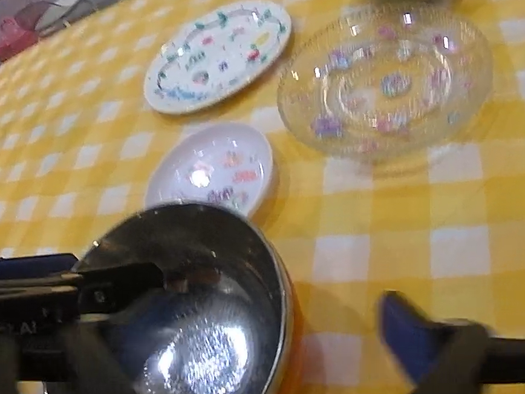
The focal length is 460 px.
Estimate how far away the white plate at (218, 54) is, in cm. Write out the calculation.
Physical span ≈ 14.6 cm
Opposite edges: (146, 100), (285, 11)
Span in the image = √((285 − 146)² + (100 − 11)²) = 165 px
Depth = focal length × physical span ÷ span in the image = 460 × 14.6 ÷ 165 = 40.7 cm
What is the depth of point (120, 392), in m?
0.07
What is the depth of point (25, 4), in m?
1.92
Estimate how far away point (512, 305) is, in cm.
18.8
